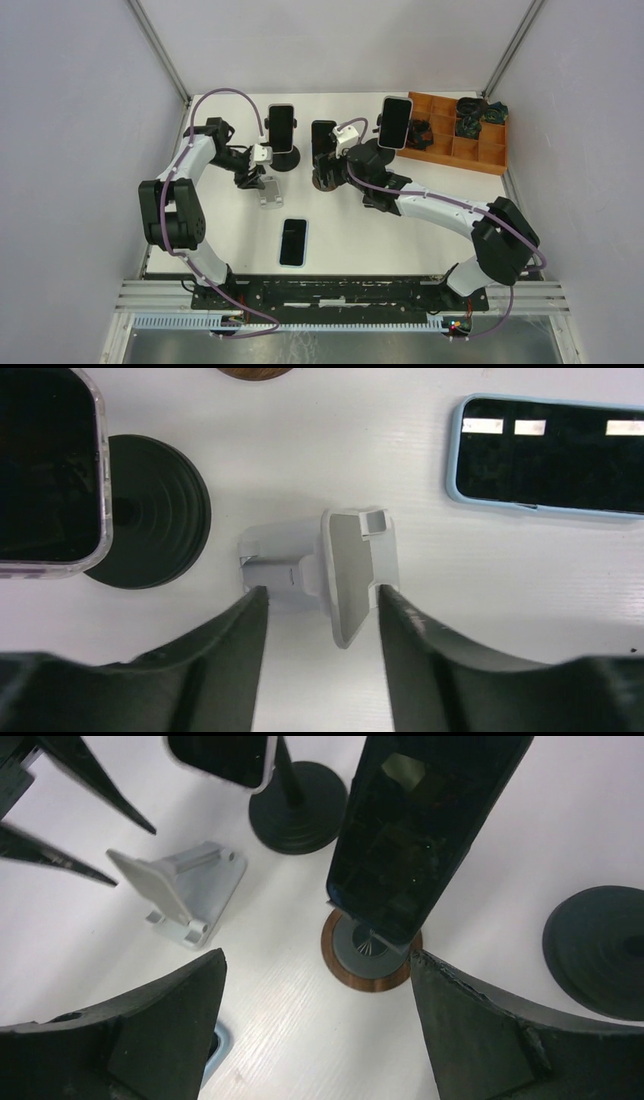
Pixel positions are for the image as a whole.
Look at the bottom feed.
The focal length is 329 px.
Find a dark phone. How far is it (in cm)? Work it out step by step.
Pixel: (410, 827)
Edges: (353, 779), (470, 847)
Size in pixels = √((470 - 353)² + (847 - 779)²) = 135 px
True size ≈ 7.6 cm
Distance = focal length × true size / size in pixels = 329 × 7.6 / 135 = 18.5 cm
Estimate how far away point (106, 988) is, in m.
0.337
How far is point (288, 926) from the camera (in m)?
0.327
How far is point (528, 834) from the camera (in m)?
0.317
